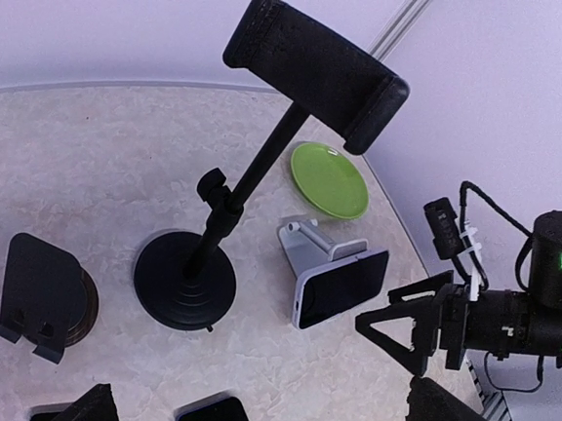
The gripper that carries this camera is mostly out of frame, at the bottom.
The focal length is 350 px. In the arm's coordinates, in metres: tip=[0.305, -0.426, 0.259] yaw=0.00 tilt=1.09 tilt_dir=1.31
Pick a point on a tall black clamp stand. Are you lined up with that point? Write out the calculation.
Tall black clamp stand: at (334, 83)
Going straight down, the gripper lands at: (147, 418)
Error right in the image ~ 0.015 m
Error up in the image ~ 0.113 m
Image right, in the arm's axes = (cos(yaw), sin(yaw)) = (cos(0.00), sin(0.00)) = (1.000, 0.000)
Image up, in the arm's axes = (-sin(yaw), cos(yaw)) = (0.000, 1.000)
Move = error right * image right + error up * image up = 0.015 * (1.000, 0.000) + 0.113 * (0.000, 1.000) = (0.015, 0.113) m
Target = tip + move = (0.305, -0.426) + (0.015, 0.113) = (0.320, -0.313) m
Distance to move = sqrt(0.015**2 + 0.113**2) = 0.114 m
Lined up (within 0.02 m)? 0.114 >= 0.02, so no
